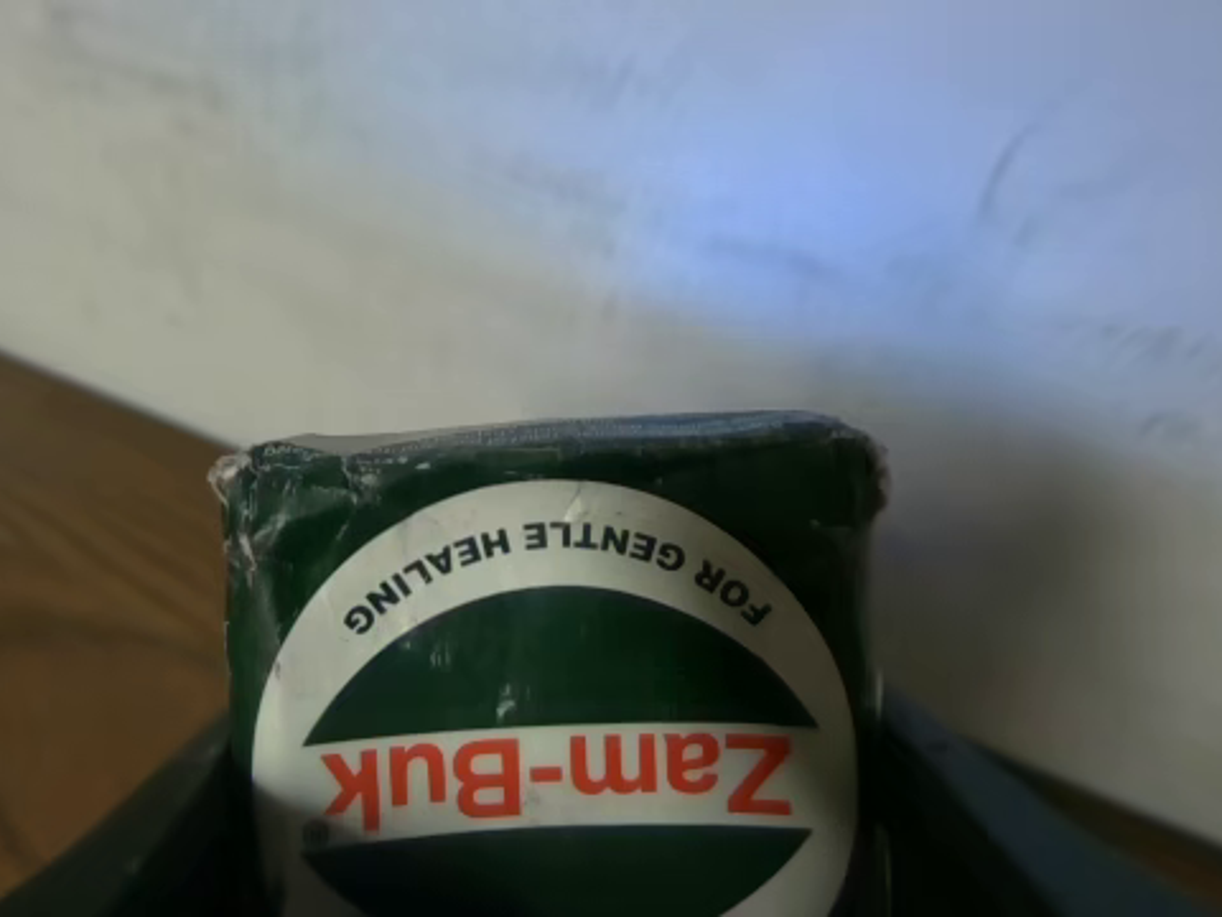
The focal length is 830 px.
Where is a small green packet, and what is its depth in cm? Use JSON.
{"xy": [553, 704], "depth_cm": 6.8}
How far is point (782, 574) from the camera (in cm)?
7.1
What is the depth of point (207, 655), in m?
0.253
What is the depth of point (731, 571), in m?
0.070
